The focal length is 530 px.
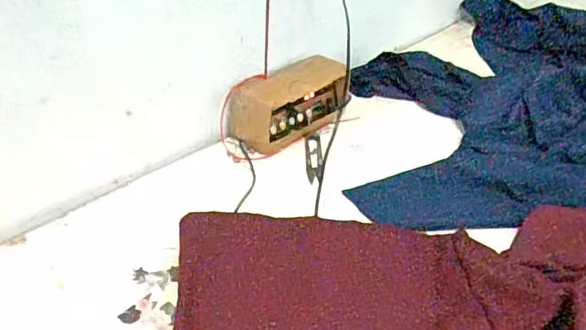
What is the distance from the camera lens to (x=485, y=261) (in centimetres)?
54.8

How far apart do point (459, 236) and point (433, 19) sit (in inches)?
27.77

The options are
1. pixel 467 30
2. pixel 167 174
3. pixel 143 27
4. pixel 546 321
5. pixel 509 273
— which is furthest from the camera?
pixel 467 30

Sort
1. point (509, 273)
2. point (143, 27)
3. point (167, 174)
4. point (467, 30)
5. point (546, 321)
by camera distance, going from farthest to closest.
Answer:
1. point (467, 30)
2. point (167, 174)
3. point (143, 27)
4. point (509, 273)
5. point (546, 321)

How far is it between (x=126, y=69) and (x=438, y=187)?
0.412m

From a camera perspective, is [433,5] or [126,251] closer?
[126,251]

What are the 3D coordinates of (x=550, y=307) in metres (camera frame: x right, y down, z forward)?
(0.234, 0.130, 0.484)

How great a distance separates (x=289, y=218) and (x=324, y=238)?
55 millimetres

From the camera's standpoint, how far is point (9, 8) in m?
0.490

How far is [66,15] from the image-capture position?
53.2 centimetres

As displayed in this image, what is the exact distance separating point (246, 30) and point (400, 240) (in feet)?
1.146

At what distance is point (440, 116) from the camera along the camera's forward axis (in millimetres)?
822

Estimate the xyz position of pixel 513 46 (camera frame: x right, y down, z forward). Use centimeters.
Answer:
(45.1, -24.2, 108.7)

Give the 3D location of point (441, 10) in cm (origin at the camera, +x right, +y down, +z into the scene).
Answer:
(32.5, -33.8, 116.3)

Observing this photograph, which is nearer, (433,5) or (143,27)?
(143,27)

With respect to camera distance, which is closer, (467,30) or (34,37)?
(34,37)

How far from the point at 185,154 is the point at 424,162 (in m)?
0.323

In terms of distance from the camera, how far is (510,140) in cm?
77.3

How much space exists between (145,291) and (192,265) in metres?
0.054

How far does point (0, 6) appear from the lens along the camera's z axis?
19.07 inches

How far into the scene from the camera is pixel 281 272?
0.537 metres

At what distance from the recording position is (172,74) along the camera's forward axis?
0.664 meters

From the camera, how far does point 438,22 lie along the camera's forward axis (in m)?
1.158
